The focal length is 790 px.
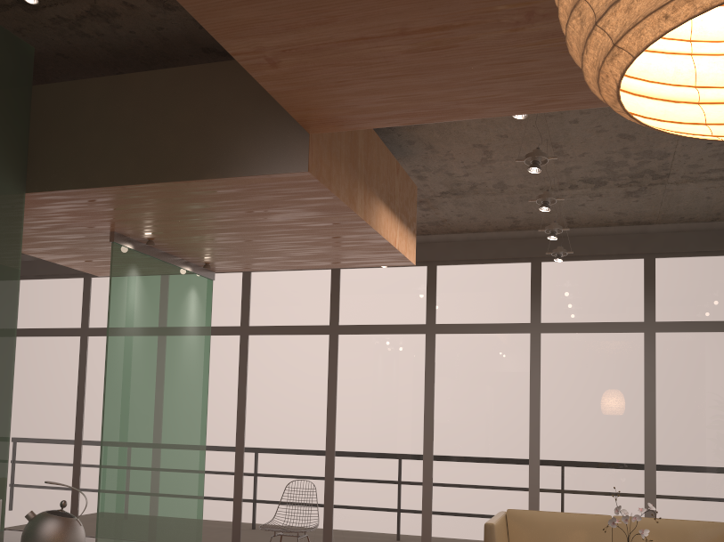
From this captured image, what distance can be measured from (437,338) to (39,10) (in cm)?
494

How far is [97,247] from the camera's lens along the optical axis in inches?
210

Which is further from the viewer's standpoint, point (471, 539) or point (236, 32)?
point (471, 539)

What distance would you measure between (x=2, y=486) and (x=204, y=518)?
4658 mm

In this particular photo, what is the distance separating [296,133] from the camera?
3688 millimetres

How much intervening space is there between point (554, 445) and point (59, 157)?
514 cm

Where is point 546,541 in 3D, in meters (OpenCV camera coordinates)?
(1.43, 2.10, 5.95)

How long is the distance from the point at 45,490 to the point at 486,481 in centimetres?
508

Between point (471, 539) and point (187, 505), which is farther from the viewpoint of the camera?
point (471, 539)

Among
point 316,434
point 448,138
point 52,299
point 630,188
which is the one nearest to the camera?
point 448,138

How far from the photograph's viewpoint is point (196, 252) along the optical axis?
5.40 m

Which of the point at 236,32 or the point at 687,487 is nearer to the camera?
the point at 236,32

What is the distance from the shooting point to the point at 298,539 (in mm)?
7170

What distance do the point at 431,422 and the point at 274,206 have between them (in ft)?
13.3

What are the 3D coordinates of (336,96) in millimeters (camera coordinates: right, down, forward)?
(-104, -695, 3251)

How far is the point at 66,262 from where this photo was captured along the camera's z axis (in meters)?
5.89

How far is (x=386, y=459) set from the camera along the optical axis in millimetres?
7711

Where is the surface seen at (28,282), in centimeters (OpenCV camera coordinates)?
(-401, 14, 938)

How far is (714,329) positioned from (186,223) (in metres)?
4.91

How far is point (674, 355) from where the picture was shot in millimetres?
7137

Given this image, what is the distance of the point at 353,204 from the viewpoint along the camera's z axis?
428 centimetres

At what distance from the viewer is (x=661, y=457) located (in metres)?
7.00

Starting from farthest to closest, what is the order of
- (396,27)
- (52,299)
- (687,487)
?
1. (52,299)
2. (687,487)
3. (396,27)
